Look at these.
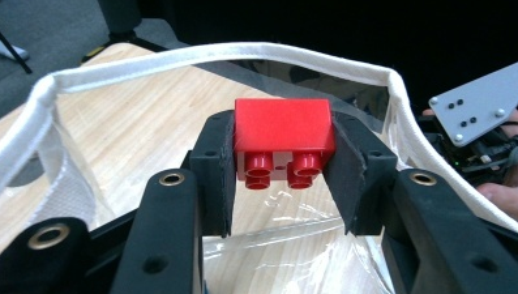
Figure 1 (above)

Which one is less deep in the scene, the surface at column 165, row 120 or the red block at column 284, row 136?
the red block at column 284, row 136
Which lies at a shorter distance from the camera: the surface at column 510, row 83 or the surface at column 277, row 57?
the surface at column 277, row 57
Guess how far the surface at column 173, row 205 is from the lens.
around 6.5 centimeters
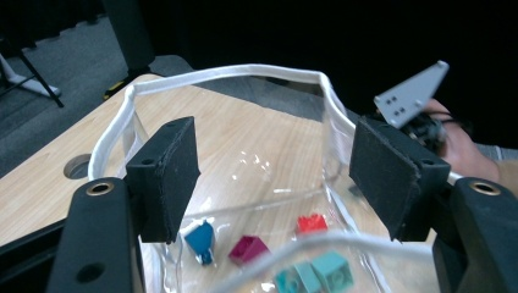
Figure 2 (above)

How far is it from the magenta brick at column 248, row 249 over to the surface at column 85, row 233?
around 25.2 centimeters
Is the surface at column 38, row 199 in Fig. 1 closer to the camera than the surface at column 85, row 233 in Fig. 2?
no
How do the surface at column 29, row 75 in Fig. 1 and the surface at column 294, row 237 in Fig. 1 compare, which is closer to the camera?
the surface at column 294, row 237 in Fig. 1
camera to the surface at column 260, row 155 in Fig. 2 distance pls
around 42.3 centimeters
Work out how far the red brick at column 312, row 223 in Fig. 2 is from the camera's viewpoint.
around 30.9 centimeters
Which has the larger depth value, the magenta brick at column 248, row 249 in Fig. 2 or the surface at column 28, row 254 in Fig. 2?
the magenta brick at column 248, row 249 in Fig. 2
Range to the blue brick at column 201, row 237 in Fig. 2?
around 29.4 centimeters
